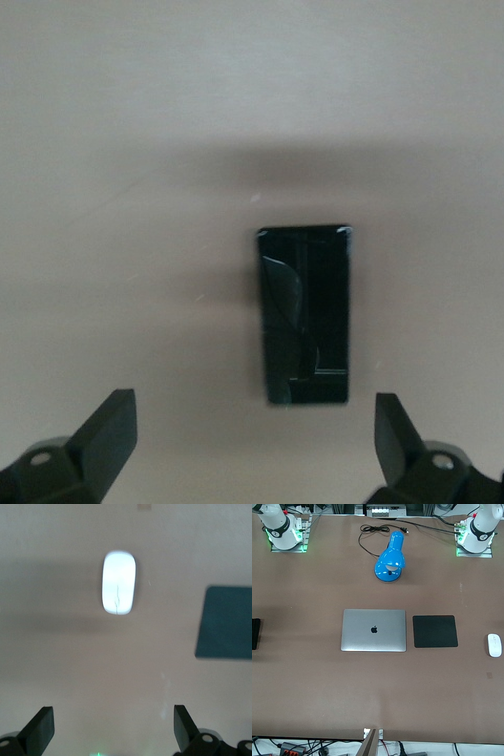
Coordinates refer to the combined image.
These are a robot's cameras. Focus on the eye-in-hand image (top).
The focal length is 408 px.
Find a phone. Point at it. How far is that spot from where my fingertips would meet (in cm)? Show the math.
Where the fingertips would meet: at (259, 401), depth ≈ 16.4 cm
Phone: at (305, 326), depth ≈ 32.1 cm
Forward = object depth - fingertip depth = 32.1 - 16.4 = 15.7 cm
Right of the fingertips ≈ 2.6 cm
Down from the fingertips ≈ -0.3 cm
Straight-line distance = √(forward² + right² + down²) = √(15.7² + 2.6² + (-0.3)²) = 15.9 cm
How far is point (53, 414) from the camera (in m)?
0.357
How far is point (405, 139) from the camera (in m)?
0.289
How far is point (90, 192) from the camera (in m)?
0.298
